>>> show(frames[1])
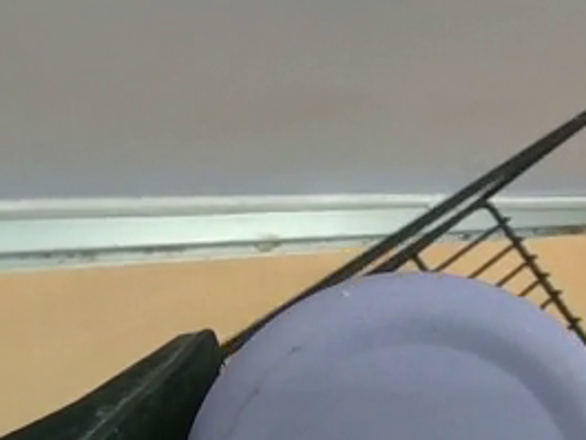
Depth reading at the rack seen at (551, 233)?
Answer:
0.712 meters
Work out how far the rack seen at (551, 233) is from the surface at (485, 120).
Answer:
0.189 meters
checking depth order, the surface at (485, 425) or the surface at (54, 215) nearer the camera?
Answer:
The surface at (485, 425)
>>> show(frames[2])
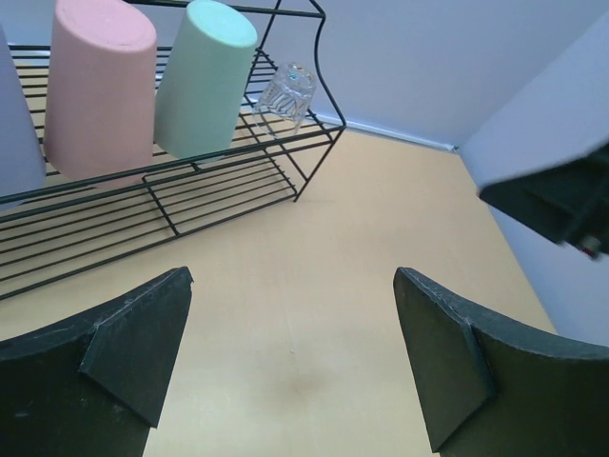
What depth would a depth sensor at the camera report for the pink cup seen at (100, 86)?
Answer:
0.243 meters
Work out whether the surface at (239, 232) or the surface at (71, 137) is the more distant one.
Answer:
The surface at (239, 232)
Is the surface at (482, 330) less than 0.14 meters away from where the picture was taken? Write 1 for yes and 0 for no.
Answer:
1
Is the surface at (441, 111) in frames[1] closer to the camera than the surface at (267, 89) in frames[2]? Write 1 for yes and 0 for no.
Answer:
0
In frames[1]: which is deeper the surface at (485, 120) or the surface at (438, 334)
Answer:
The surface at (485, 120)
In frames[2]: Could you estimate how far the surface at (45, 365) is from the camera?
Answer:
0.068 meters
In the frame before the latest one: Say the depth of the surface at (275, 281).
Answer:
0.574 meters
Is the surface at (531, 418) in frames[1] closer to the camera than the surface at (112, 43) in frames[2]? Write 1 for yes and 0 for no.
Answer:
1
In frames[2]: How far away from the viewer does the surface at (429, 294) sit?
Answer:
0.112 meters
